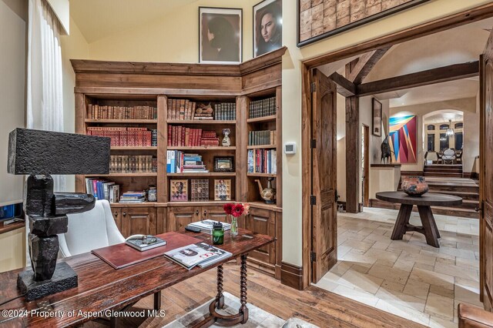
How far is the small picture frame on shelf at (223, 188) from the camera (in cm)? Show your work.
Edges: (222, 179), (222, 200)
Real span ~ 29.7 cm
Apparent span = 200 - 179 = 21 px
Focal length ~ 240 px
Depth = focal length * real span / apparent span = 240 * 29.7 / 21 = 339.4 cm
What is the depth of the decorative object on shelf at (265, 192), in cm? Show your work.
Edges: (268, 177), (267, 203)
Real span ~ 32.4 cm
Apparent span = sqrt((268 - 267)**2 + (203 - 177)**2) = 26 px
Depth = focal length * real span / apparent span = 240 * 32.4 / 26 = 299.1 cm
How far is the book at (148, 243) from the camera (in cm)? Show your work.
Edges: (125, 242), (166, 242)
Real span ~ 29.9 cm
Apparent span = 166 - 125 = 41 px
Depth = focal length * real span / apparent span = 240 * 29.9 / 41 = 175.0 cm
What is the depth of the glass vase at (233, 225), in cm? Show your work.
Edges: (234, 216), (234, 236)
Real span ~ 16.3 cm
Apparent span = 236 - 216 = 20 px
Depth = focal length * real span / apparent span = 240 * 16.3 / 20 = 195.6 cm
